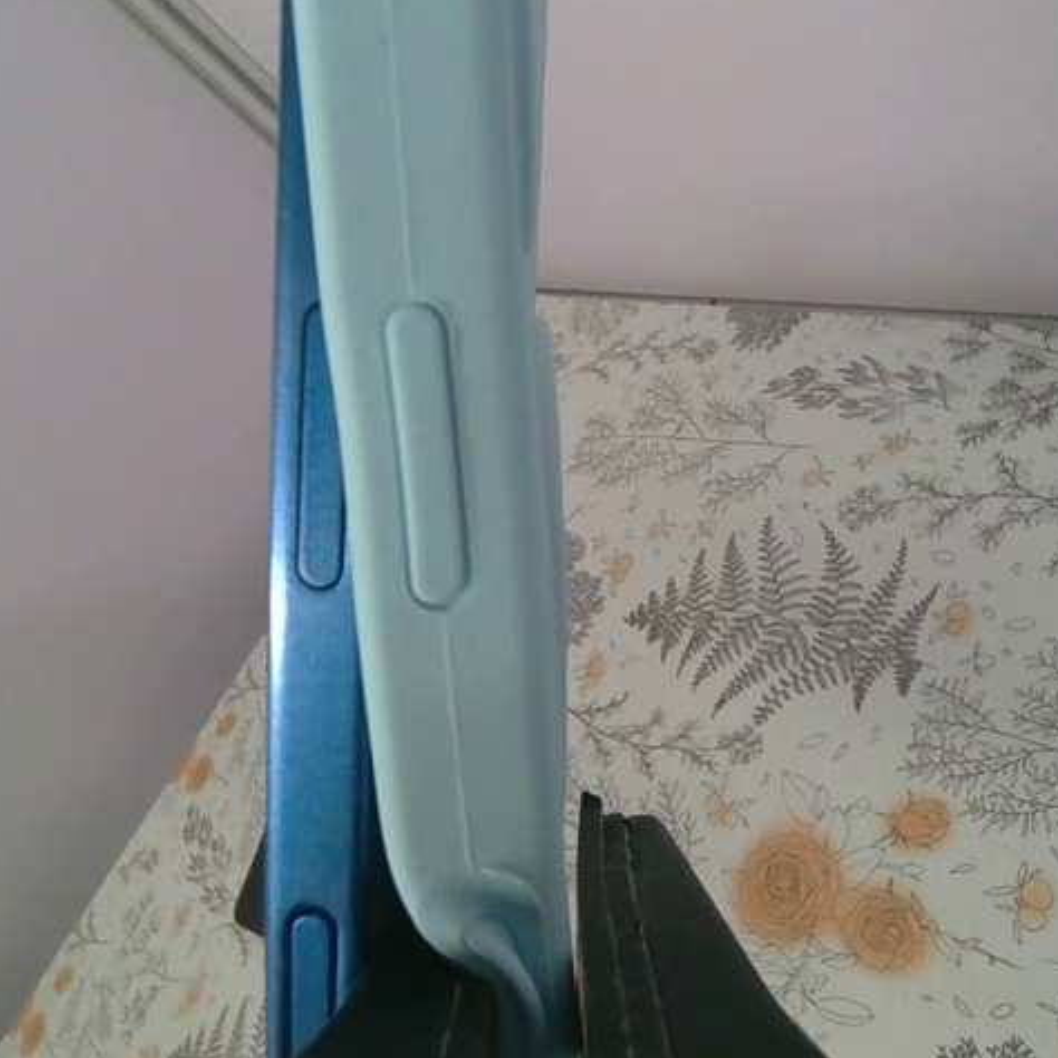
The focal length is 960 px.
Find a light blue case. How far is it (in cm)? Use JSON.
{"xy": [420, 59], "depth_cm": 5.2}
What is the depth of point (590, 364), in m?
0.627
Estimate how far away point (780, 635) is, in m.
0.424
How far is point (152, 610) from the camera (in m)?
0.733
